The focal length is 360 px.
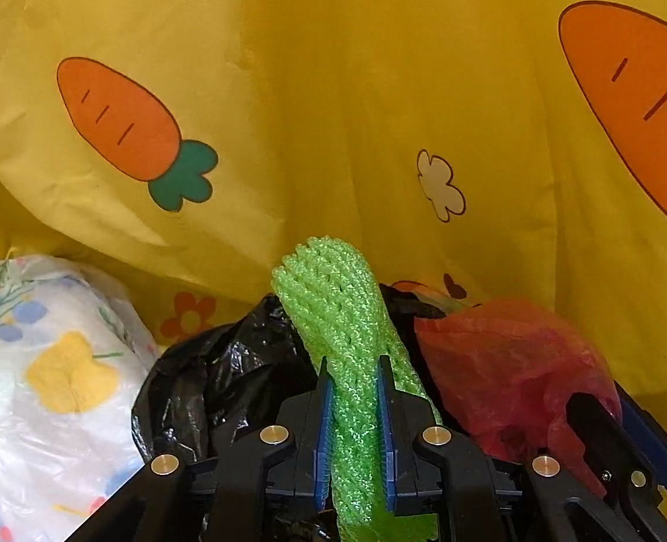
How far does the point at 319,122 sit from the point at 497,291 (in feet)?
0.762

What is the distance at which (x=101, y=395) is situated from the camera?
0.195 m

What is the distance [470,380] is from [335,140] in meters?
0.248

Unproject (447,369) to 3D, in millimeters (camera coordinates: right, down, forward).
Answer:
(50, 44, 148)

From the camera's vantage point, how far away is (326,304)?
0.123 metres

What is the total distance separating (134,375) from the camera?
219mm

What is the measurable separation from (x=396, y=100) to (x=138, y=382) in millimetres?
301

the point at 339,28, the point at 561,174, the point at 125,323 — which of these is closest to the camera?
the point at 561,174

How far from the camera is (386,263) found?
38.6cm

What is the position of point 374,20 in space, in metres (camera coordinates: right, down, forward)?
(0.032, -0.217, 0.251)

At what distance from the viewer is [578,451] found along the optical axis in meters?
0.101

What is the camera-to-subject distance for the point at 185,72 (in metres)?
0.199

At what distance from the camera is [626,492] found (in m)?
0.067

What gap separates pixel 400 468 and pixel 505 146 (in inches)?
8.60

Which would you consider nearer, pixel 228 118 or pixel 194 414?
pixel 194 414

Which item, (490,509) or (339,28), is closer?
(490,509)

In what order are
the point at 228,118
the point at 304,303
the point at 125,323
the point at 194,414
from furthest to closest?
the point at 125,323
the point at 228,118
the point at 194,414
the point at 304,303

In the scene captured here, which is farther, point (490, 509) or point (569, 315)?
point (569, 315)

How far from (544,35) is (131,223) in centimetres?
33.0

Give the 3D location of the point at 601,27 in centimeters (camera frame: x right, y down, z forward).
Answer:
(11.2, -10.7, 9.2)

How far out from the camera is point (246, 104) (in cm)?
22.6

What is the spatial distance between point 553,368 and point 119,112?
12.12 inches

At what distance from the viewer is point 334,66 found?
11.18 inches
